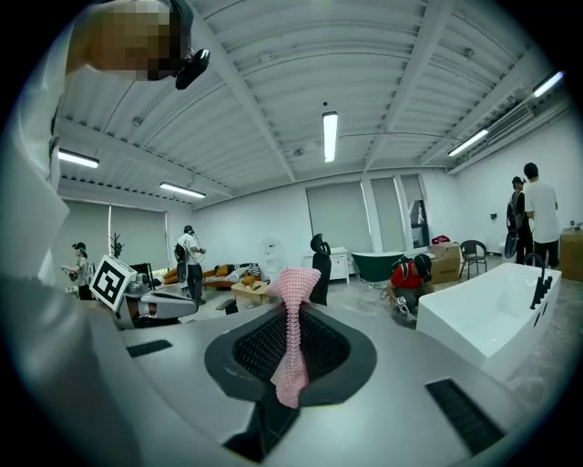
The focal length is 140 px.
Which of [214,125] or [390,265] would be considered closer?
[214,125]

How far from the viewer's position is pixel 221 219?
4.107m

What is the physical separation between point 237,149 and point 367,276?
3.682m

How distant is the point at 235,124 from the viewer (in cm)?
157.8

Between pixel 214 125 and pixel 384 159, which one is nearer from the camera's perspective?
pixel 214 125

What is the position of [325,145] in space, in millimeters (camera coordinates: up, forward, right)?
(1407, 1929, 490)

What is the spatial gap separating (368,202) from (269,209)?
272.8 cm

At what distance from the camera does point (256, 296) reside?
6.262ft

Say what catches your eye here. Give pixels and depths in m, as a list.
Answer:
- cloth [292,337]: 0.094 m

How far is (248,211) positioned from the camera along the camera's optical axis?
13.000 feet

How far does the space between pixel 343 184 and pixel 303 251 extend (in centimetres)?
214.1

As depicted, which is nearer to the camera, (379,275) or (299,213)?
(379,275)

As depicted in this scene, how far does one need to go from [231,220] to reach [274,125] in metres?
3.067

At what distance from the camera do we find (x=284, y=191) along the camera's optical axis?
3.795 meters

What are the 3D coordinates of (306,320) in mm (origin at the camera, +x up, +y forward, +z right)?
(-64, 92, 9)

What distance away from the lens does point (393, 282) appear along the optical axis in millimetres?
1392

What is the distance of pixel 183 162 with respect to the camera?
2048 mm

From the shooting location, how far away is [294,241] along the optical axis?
144.17 inches
